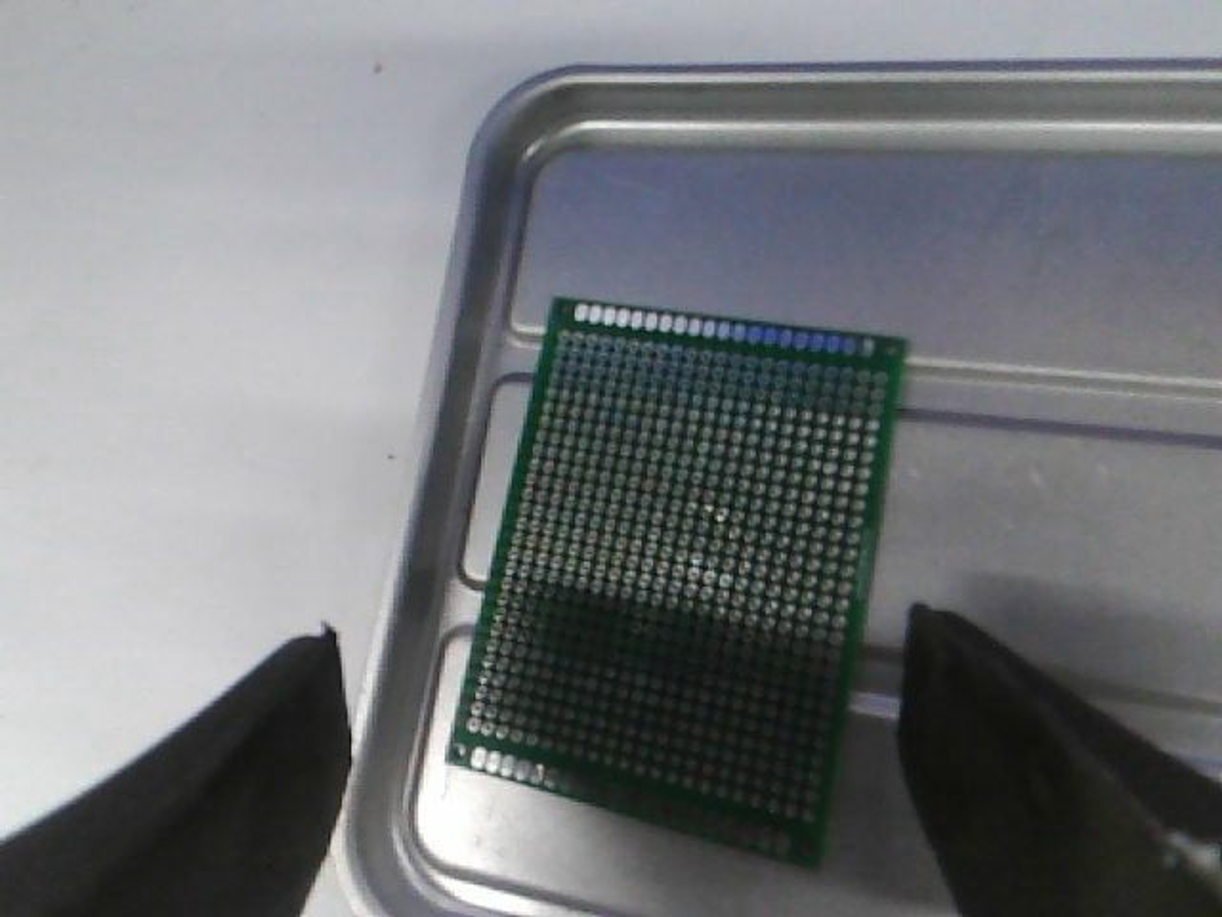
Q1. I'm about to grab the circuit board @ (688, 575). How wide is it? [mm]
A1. 61

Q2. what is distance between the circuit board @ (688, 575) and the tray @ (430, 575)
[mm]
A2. 45

